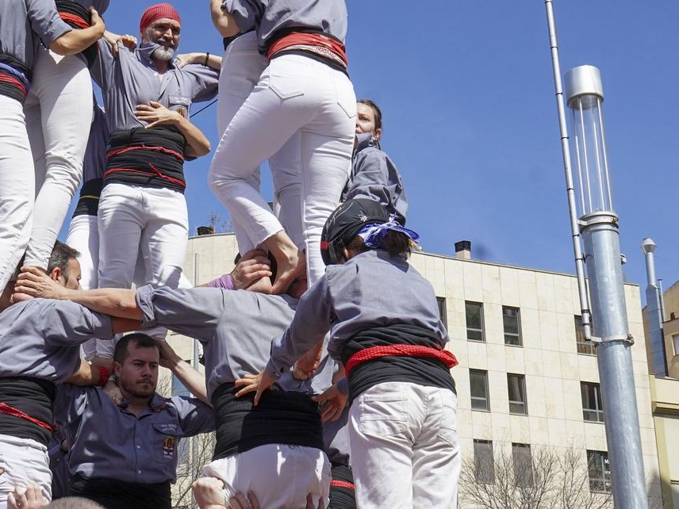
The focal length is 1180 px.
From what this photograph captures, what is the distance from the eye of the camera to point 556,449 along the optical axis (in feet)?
168

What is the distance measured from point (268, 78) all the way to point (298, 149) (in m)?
1.10

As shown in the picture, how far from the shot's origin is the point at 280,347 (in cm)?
687

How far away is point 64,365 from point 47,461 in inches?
25.7

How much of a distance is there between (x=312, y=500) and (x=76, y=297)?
2064 millimetres

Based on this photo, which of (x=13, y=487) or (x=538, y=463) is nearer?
(x=13, y=487)

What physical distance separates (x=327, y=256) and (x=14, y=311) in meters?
2.14

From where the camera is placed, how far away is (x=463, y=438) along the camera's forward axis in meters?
50.9

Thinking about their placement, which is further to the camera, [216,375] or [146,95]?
[146,95]

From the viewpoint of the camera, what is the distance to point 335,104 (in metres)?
8.16

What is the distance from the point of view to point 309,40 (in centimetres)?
819

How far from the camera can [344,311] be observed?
20.8 feet

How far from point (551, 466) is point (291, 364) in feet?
139

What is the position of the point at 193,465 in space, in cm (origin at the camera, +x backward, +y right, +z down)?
(-3694, -462, 668)

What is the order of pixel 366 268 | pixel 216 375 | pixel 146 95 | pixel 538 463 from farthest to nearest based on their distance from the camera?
pixel 538 463, pixel 146 95, pixel 216 375, pixel 366 268

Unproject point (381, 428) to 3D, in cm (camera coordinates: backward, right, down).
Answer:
(-601, 21, 88)

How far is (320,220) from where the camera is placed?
329 inches

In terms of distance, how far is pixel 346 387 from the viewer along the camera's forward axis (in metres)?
7.20

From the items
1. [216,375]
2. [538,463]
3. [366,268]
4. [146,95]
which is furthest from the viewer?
[538,463]

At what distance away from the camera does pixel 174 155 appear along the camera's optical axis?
9.10m

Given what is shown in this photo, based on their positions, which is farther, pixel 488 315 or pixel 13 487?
pixel 488 315

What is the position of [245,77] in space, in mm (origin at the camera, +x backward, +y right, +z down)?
(-8832, -705, -1319)

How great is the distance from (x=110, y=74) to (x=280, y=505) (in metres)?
4.06
